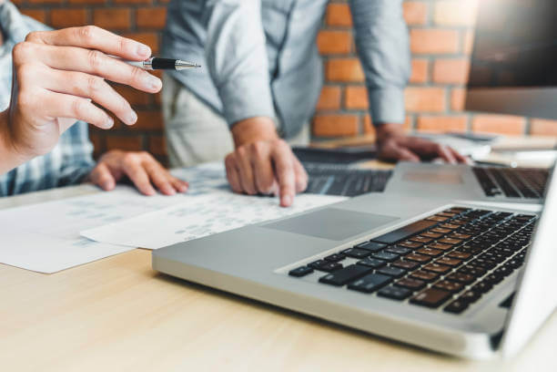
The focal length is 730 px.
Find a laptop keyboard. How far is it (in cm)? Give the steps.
Position in the image: (432, 259)
Endpoints: (288, 273), (529, 242)
Apparent span = √((529 - 288)² + (273 - 242)²) = 243 px
True span ≈ 17.7 cm
Depth = focal length · true span / apparent span = 730 · 17.7 / 243 = 53.2 cm
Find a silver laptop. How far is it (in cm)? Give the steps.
Position in the image: (469, 182)
Endpoints: (390, 179), (545, 186)
Apparent span = √((545 - 390)² + (186 - 179)²) = 155 px
True span ≈ 18.5 cm
Depth = focal length · true span / apparent span = 730 · 18.5 / 155 = 87.1 cm
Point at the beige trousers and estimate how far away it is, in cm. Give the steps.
Position in the image: (198, 129)
Endpoints: (164, 116), (306, 145)
Apparent span = √((306 - 164)² + (145 - 116)²) = 145 px
True span ≈ 28.8 cm
Depth = focal length · true span / apparent span = 730 · 28.8 / 145 = 145.0 cm
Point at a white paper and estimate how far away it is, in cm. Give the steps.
Position in the image: (200, 219)
Endpoints: (84, 235), (344, 197)
Apparent span = √((344 - 84)² + (235 - 197)²) = 263 px
True span ≈ 26.2 cm
Depth = focal length · true span / apparent span = 730 · 26.2 / 263 = 72.7 cm
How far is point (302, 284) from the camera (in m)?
0.51
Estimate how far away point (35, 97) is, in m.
0.63
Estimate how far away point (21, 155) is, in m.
0.70
